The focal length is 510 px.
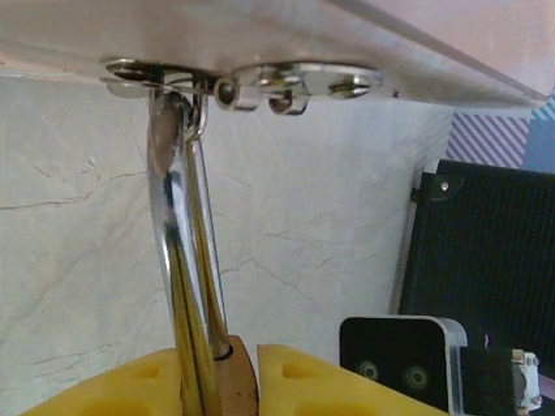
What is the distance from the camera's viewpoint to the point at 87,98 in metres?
0.144

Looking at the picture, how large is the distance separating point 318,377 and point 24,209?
9.5cm

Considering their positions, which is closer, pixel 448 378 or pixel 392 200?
pixel 448 378

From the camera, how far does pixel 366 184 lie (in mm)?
379

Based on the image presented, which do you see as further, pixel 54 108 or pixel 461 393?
pixel 461 393

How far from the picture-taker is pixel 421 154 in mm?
506

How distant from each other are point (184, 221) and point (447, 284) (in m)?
0.435

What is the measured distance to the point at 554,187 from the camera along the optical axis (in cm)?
43.1

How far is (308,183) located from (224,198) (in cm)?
8.3

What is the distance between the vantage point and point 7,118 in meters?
0.123

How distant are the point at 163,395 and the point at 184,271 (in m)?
0.017

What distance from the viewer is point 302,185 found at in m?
0.285

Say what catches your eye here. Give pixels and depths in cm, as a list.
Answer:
- thin silver shackle [184, 282]: 7.3 cm

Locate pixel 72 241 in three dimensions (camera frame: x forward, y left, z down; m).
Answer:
(0.150, 0.062, 0.010)

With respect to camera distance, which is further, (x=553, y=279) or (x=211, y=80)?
(x=553, y=279)

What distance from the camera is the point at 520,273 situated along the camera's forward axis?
441mm

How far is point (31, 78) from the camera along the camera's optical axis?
0.127 meters

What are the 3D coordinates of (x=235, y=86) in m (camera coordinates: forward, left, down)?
(0.069, 0.006, -0.017)
